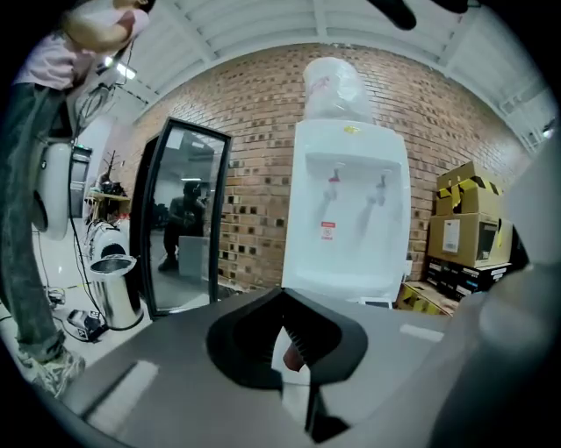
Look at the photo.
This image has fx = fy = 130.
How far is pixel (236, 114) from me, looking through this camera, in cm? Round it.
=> 81 centimeters
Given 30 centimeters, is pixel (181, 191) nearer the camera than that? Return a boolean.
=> false
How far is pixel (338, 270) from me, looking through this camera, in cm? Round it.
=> 30 centimeters
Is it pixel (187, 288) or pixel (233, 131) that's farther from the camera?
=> pixel (233, 131)
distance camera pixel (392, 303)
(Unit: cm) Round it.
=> 25 centimeters
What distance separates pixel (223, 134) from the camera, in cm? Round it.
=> 61 centimeters
